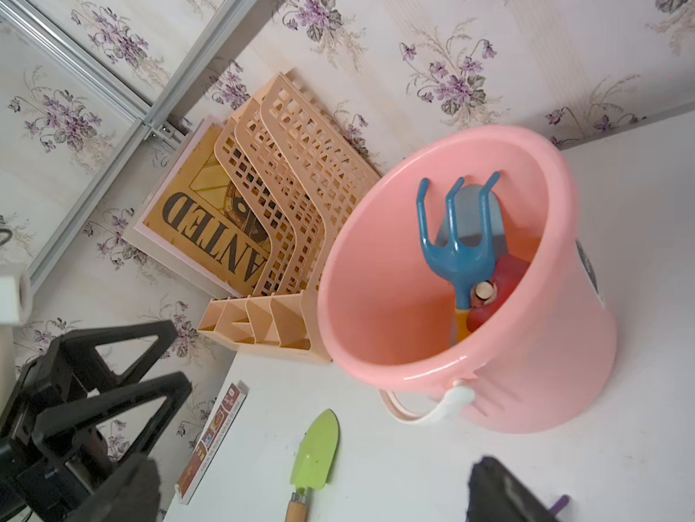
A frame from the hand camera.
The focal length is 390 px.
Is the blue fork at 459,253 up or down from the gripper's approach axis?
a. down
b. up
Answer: a.
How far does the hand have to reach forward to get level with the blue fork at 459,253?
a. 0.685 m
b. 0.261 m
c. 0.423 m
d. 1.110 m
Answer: b.
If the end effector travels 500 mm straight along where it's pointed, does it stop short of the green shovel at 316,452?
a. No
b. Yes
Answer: a.
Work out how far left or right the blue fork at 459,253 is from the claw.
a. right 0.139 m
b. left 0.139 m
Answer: a.
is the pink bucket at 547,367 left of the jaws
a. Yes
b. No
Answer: b.
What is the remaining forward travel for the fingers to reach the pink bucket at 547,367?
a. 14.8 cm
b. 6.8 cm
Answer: a.
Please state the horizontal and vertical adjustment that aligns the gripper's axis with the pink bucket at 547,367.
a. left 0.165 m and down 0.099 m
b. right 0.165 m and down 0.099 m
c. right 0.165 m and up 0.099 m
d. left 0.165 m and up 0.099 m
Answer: b.
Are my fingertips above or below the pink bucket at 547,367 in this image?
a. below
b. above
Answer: a.
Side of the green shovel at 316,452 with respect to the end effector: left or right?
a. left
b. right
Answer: b.
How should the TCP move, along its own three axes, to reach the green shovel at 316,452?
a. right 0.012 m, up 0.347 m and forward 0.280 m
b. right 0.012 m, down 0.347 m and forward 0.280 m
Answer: b.
